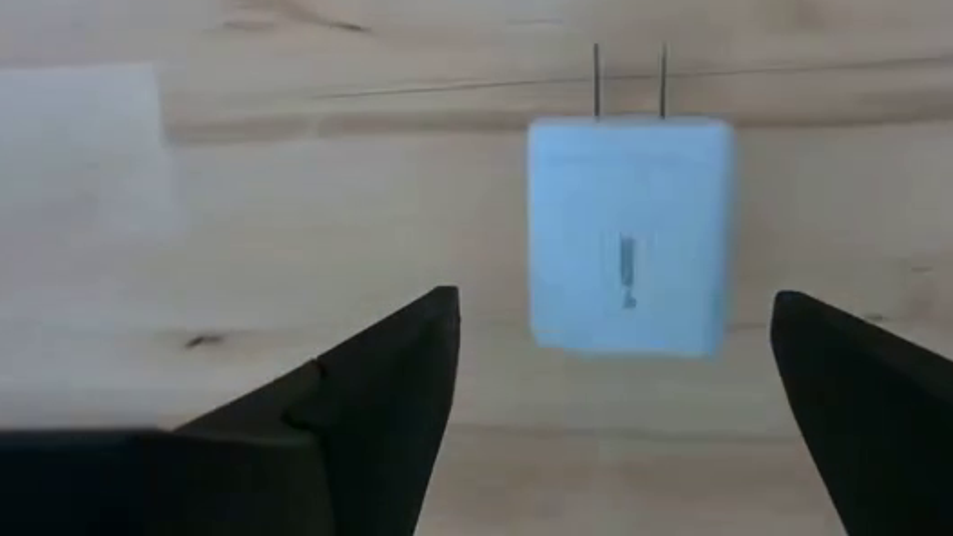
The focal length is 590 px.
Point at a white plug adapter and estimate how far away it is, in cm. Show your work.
Position in the image: (631, 234)
Opposite edges: (630, 118), (630, 354)
Size in pixels = 354 - 118 = 236 px
Actual size ≈ 4.6 cm
Distance from the camera = focal length * actual size / size in pixels = 590 * 4.6 / 236 = 11.5 cm
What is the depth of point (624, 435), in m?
0.15
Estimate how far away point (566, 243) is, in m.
0.11
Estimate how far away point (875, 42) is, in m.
0.13
